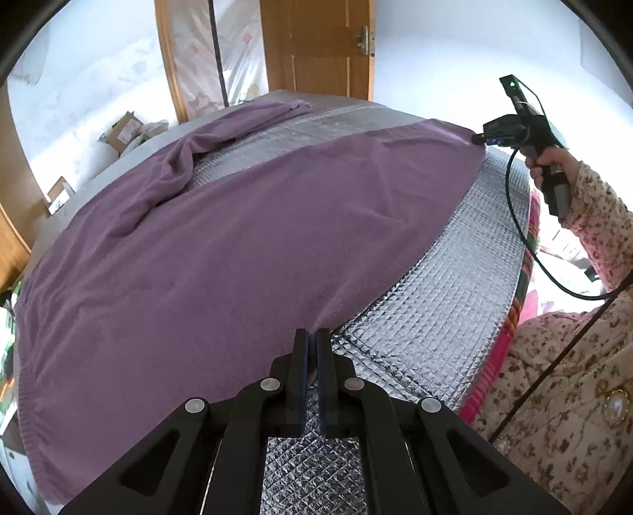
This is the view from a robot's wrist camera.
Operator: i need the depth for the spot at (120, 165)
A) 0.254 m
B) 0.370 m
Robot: B
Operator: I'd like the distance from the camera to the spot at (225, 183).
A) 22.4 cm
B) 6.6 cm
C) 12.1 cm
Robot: A
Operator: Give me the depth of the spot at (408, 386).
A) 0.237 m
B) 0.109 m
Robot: B
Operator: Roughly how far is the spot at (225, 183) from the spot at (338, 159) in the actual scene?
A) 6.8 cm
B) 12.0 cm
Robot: B
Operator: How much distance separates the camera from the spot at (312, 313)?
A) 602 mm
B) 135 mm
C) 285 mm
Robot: B
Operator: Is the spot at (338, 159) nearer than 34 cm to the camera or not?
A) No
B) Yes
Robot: B
